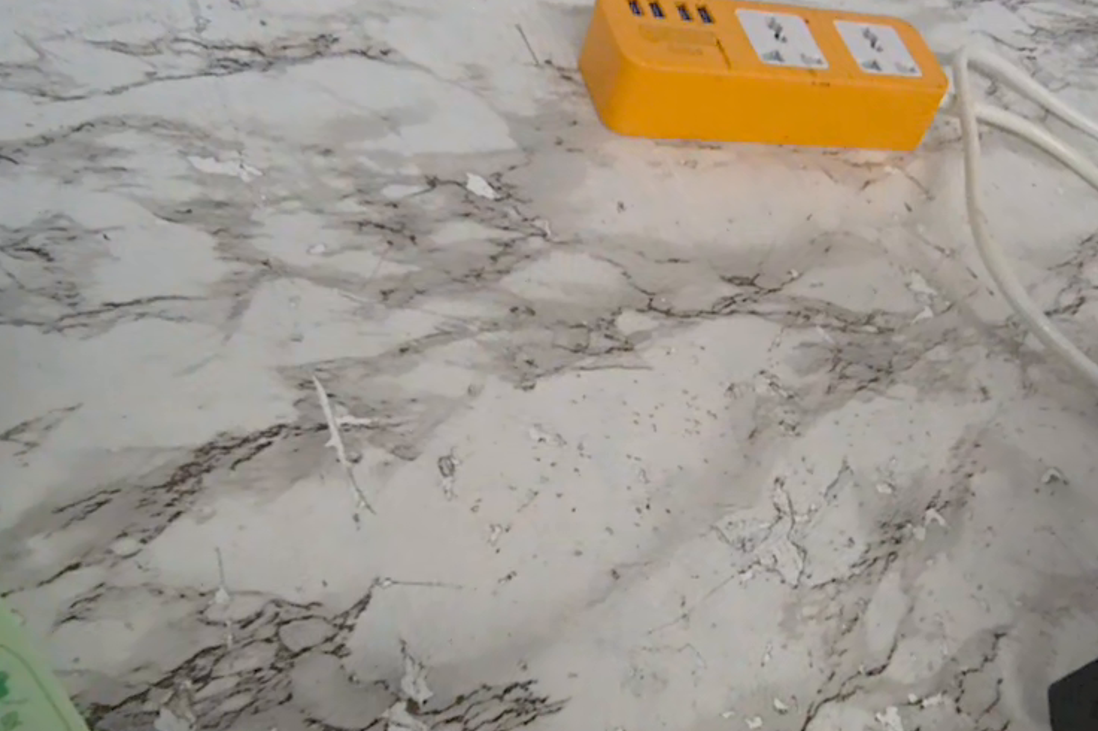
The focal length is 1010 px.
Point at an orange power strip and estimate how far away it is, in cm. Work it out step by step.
Pixel: (698, 64)
Endpoints: (756, 142), (772, 3)
Apparent size = √((772 − 756)² + (142 − 3)²) = 140 px
Physical size ≈ 5.7 cm
Depth = focal length × physical size ÷ apparent size = 1010 × 5.7 ÷ 140 = 41.1 cm
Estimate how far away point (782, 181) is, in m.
0.424
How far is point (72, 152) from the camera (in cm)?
31.1
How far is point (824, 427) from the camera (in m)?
0.353
